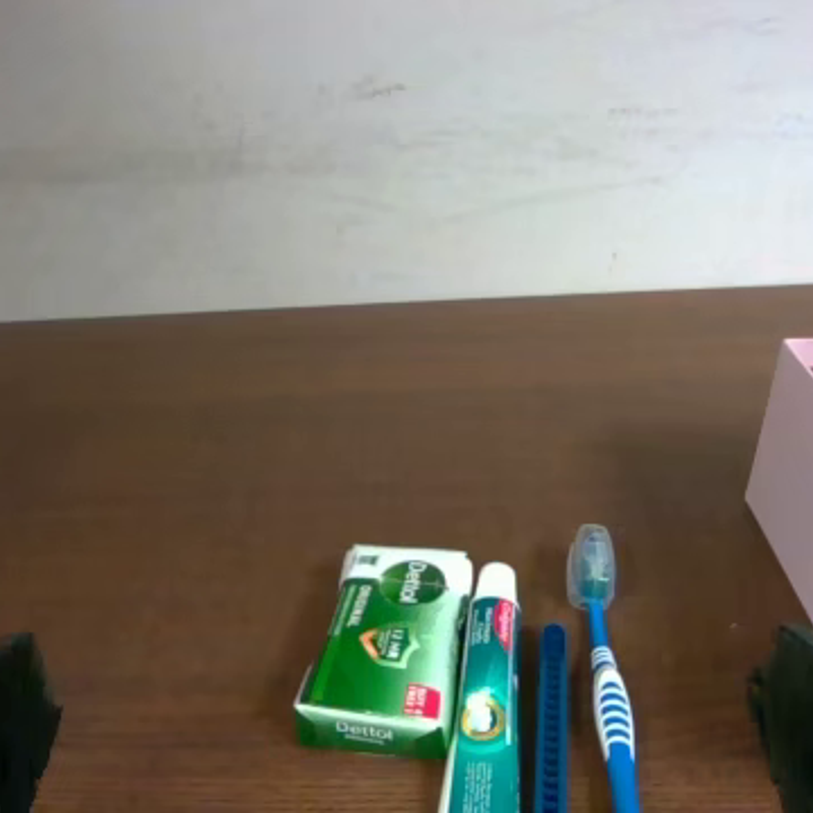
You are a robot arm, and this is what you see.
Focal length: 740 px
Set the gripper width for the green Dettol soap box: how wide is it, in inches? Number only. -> 2.0
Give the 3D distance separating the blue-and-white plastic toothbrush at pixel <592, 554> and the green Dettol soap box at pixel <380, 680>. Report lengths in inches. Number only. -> 4.5
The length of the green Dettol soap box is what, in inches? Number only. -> 3.3
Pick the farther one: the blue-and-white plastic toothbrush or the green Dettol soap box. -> blue-and-white plastic toothbrush
